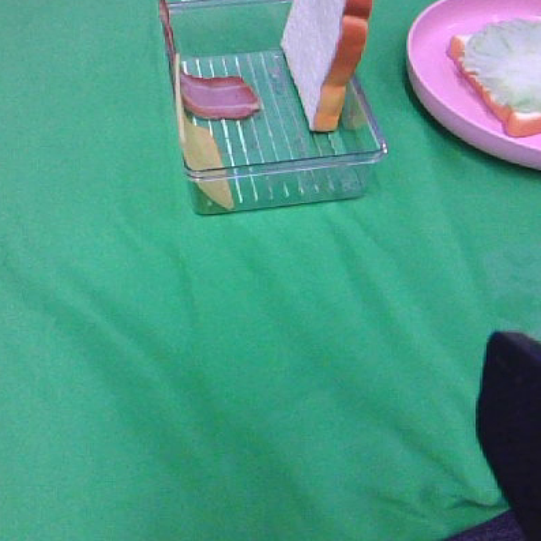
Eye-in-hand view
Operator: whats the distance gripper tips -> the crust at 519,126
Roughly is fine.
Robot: 442 millimeters.
